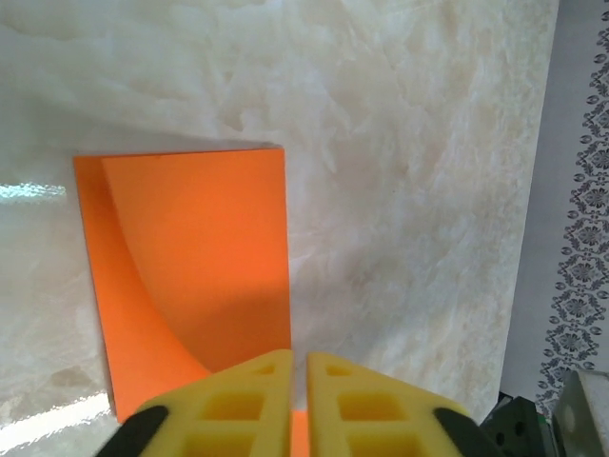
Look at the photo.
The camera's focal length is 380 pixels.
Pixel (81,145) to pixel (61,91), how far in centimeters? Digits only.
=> 1.7
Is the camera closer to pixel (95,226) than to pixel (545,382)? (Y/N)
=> Y
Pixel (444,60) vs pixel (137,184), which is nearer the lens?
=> pixel (137,184)
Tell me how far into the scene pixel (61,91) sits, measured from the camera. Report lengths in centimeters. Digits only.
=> 11.5
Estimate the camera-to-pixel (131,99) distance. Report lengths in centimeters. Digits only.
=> 13.0
